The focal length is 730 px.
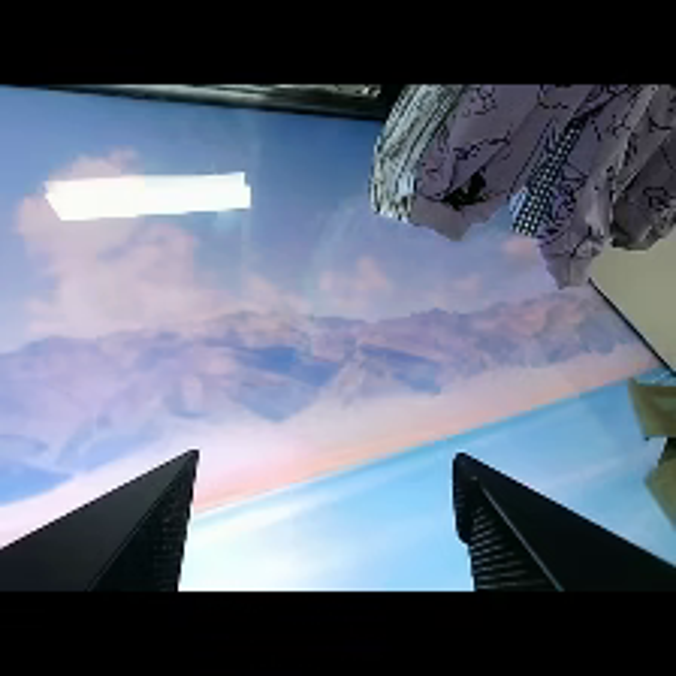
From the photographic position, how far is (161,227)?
746 mm

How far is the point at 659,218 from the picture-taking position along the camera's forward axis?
1.13 m

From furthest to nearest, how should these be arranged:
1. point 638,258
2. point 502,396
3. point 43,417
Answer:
point 638,258 > point 502,396 > point 43,417

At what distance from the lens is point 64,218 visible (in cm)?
69.5

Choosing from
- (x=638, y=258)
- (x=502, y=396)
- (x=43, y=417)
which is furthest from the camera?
(x=638, y=258)

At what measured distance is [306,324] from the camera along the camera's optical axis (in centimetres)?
74.0

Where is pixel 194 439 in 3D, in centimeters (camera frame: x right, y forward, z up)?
(-9.8, 58.8, -7.2)

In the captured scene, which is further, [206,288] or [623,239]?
[623,239]

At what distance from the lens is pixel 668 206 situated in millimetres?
1110

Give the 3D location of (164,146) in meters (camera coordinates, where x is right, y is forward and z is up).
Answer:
(-0.177, 0.850, 0.239)

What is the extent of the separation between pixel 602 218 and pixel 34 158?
2.285ft

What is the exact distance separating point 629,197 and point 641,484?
0.52 metres

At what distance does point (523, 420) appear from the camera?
77.2 centimetres

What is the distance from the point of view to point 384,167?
0.97 metres

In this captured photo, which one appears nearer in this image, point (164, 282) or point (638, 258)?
point (164, 282)

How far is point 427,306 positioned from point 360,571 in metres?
0.37

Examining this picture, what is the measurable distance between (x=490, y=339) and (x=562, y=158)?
248 millimetres

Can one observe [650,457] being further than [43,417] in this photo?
Yes

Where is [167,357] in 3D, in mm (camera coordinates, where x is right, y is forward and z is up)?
(-129, 634, -7)

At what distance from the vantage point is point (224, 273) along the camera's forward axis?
0.74 metres

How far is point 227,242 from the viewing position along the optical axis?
30.54 inches

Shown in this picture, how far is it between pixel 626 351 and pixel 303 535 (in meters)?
0.59

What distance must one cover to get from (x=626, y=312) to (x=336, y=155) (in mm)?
457
